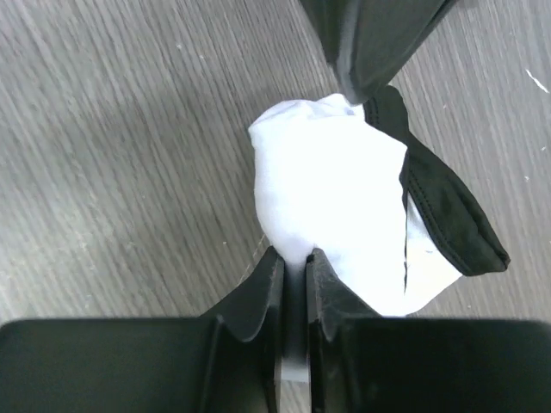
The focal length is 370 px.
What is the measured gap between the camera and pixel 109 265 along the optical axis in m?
0.144

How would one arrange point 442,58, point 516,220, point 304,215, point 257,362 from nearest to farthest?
point 257,362 < point 304,215 < point 442,58 < point 516,220

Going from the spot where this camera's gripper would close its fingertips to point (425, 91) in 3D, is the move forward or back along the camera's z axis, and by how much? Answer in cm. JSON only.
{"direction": "forward", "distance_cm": 4.4}

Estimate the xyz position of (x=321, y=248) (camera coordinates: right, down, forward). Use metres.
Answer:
(0.016, 0.014, 0.128)

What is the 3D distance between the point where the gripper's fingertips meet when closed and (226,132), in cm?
5.9

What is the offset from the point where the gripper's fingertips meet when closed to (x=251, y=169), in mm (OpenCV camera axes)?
(-17, -36, 13)

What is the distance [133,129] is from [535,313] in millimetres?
255

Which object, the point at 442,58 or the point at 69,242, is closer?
the point at 69,242

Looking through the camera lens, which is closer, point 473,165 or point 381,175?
point 381,175

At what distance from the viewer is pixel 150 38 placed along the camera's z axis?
0.483 feet

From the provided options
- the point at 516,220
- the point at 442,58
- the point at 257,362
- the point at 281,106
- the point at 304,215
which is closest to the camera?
the point at 257,362

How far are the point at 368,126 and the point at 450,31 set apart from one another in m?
0.108

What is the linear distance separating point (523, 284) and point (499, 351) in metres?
0.238

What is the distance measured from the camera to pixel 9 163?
0.437ft

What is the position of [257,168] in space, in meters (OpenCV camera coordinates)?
(-0.006, -0.014, 0.138)

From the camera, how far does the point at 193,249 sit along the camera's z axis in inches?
6.06

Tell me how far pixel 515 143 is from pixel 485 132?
0.088 ft

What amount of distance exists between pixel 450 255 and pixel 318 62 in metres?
0.106

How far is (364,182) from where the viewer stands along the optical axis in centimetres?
13.3

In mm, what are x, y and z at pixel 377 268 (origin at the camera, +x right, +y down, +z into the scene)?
(38, 23, 135)

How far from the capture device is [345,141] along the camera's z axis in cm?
13.3

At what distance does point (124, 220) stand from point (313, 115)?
82 millimetres

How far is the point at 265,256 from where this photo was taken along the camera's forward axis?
5.15 inches

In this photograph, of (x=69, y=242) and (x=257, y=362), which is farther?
(x=69, y=242)

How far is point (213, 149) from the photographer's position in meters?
0.156

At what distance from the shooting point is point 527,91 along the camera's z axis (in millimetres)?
219

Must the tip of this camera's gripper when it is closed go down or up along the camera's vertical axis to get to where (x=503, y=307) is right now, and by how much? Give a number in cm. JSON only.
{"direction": "down", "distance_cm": 4.2}
